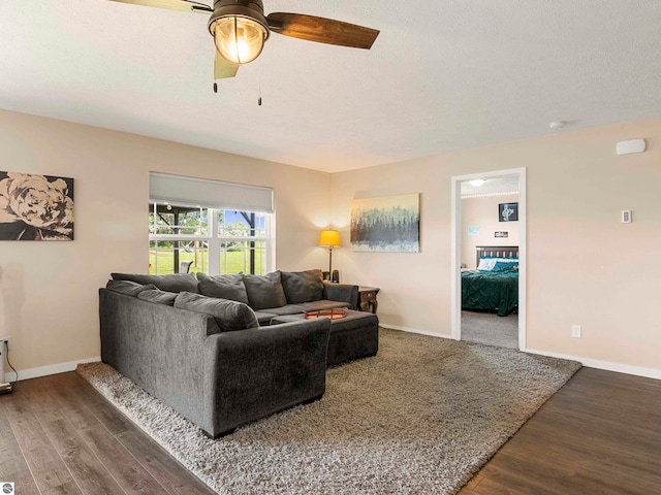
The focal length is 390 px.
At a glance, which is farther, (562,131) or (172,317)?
(562,131)

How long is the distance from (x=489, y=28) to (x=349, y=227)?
413 centimetres

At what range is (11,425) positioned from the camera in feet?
8.57

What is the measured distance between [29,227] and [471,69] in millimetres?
3992

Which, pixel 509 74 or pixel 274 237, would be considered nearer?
pixel 509 74

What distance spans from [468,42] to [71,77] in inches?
107

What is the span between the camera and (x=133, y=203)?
4230 mm

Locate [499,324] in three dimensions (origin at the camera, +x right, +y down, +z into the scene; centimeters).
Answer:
(259, 118, 592)

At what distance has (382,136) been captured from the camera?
4289mm

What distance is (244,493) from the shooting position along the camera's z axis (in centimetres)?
187

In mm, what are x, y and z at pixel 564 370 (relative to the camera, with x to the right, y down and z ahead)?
(2248, 1186, 3713)

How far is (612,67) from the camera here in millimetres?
2596

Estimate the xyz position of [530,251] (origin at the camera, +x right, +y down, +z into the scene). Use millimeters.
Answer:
(2230, 40, 4312)

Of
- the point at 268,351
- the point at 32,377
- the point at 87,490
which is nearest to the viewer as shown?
the point at 87,490

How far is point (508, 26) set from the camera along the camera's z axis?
7.01 feet

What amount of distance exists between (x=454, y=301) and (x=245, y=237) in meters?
2.95

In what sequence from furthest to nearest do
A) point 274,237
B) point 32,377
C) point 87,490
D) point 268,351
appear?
1. point 274,237
2. point 32,377
3. point 268,351
4. point 87,490

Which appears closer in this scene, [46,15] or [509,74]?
[46,15]

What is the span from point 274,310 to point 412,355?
1.63 m

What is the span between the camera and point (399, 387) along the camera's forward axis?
10.7 ft

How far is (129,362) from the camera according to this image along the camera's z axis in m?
3.34

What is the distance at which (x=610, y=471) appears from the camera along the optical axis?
210 centimetres

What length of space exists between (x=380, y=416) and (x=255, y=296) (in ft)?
7.82
